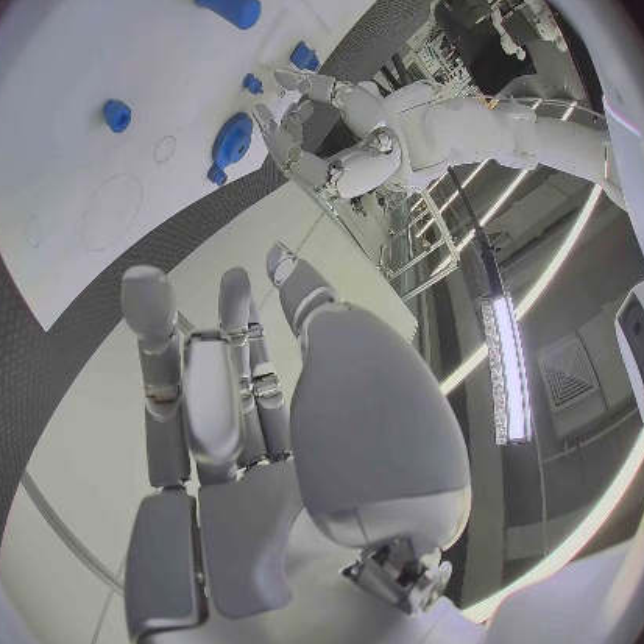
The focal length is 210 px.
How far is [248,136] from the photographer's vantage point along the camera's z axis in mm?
217

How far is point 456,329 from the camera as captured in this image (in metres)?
2.275

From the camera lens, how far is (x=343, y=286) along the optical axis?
3.835ft

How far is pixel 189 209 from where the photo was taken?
24.4 centimetres

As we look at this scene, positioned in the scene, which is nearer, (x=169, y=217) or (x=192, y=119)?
(x=192, y=119)

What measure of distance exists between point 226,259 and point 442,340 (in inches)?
96.47

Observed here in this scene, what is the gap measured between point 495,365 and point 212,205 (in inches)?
31.03

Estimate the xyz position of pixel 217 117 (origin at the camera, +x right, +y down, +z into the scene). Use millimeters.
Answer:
(-103, -171, 162)

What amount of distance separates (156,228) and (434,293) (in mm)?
3121

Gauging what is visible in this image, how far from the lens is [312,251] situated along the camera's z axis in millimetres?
1109

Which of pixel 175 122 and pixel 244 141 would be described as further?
pixel 244 141

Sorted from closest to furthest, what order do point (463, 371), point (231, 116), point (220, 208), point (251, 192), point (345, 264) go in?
point (231, 116)
point (220, 208)
point (251, 192)
point (345, 264)
point (463, 371)

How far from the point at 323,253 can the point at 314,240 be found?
7.5 centimetres

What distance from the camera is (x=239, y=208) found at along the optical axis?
44.2cm

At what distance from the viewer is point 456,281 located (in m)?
2.517

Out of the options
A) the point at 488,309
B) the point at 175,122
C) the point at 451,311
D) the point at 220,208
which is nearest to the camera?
the point at 175,122

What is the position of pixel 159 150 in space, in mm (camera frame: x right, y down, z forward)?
(-136, -121, 125)

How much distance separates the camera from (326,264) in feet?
3.730

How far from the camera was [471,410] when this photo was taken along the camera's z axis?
1.777m

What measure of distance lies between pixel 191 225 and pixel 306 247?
33.34 inches

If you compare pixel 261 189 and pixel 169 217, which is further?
pixel 261 189

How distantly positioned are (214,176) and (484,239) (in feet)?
2.647

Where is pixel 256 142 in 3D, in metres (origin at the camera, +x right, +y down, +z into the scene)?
(-0.100, -0.230, 0.280)
